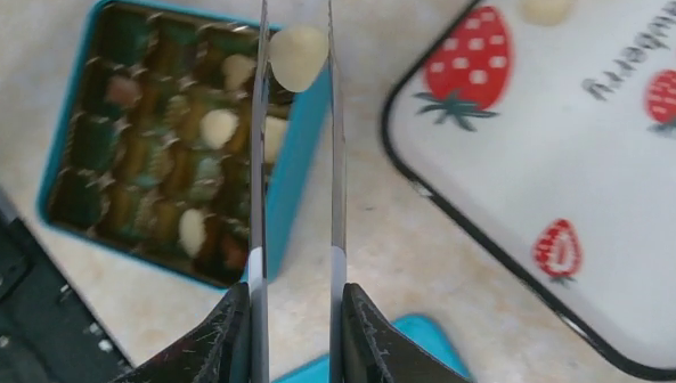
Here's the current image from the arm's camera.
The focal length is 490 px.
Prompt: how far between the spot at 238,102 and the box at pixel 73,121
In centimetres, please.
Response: 12.7 cm

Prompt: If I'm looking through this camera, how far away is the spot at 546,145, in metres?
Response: 0.345 m

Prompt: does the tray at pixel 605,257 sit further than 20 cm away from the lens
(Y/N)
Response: Y

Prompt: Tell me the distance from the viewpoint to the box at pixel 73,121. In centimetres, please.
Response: 36.7 cm

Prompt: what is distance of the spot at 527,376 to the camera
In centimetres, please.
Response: 33.4 cm

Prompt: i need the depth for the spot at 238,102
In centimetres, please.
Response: 37.5 cm

